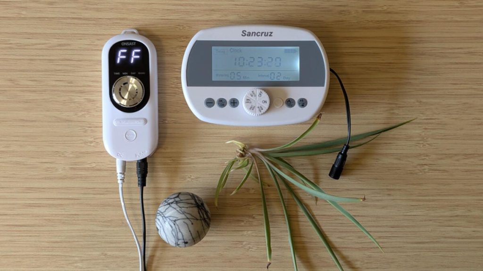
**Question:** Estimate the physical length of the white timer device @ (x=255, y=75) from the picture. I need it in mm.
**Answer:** 146 millimeters

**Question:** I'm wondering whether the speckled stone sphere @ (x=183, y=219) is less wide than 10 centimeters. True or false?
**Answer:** true

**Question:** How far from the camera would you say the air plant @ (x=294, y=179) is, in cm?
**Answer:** 55.7 centimeters

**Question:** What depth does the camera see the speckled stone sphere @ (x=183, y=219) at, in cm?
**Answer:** 50.2 centimeters

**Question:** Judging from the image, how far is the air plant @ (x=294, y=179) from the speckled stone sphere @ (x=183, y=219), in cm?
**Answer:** 12.7 centimeters

